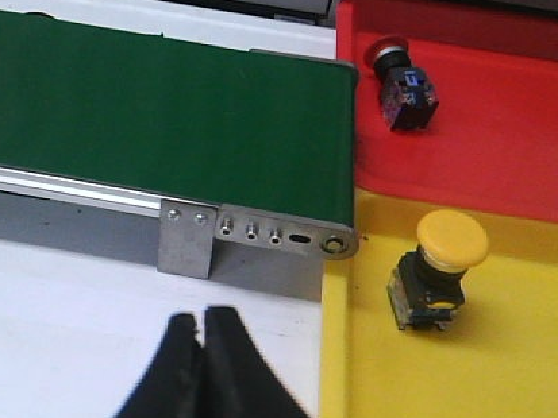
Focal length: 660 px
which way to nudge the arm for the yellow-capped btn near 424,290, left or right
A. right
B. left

A

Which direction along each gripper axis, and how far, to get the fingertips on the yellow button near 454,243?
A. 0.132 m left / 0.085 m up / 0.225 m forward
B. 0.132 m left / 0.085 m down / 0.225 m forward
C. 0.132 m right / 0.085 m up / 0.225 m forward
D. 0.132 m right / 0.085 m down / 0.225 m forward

D

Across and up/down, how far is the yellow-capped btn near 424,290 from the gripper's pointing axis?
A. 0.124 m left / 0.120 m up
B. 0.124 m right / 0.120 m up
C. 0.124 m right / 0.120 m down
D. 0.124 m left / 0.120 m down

C

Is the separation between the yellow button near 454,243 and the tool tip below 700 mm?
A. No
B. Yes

B

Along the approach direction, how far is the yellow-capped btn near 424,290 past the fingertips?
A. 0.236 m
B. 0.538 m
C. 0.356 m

A

